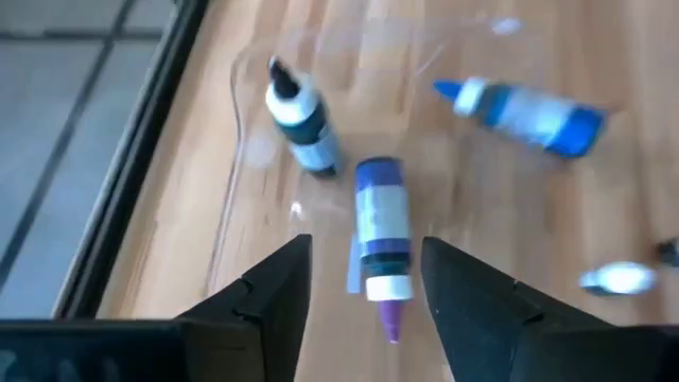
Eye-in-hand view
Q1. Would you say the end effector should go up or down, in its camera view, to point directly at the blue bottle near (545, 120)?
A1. up

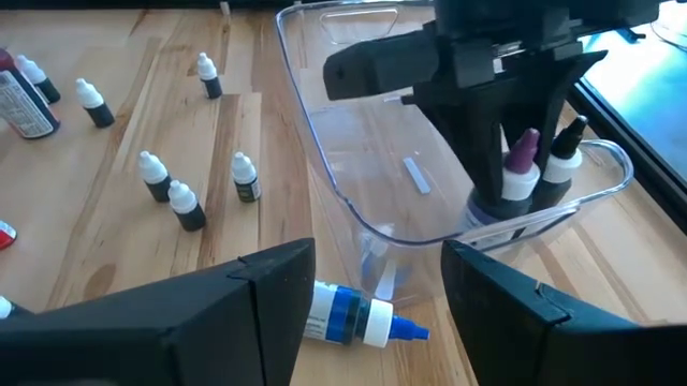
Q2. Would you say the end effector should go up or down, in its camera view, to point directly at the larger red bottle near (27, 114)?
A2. up

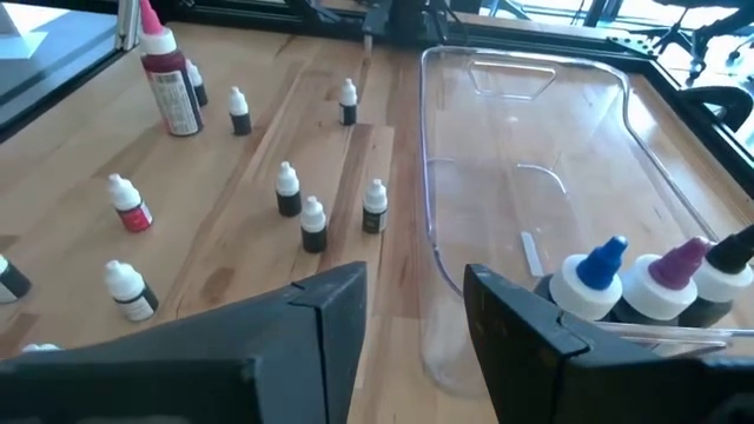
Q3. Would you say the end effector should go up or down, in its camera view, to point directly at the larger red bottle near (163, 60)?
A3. up

